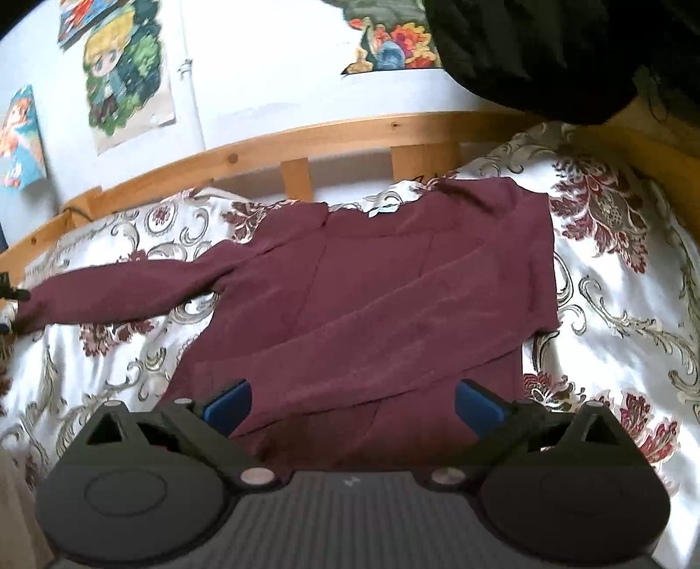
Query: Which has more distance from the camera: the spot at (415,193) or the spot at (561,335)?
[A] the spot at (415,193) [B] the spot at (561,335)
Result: [A]
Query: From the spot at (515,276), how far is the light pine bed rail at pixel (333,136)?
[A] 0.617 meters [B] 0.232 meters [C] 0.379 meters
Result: [C]
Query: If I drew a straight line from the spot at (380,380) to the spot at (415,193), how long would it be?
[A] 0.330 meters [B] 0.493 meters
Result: [A]
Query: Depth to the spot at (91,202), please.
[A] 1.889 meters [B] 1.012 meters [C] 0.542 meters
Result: [C]
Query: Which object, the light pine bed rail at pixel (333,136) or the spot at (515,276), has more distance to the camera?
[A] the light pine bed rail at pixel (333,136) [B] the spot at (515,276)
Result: [A]
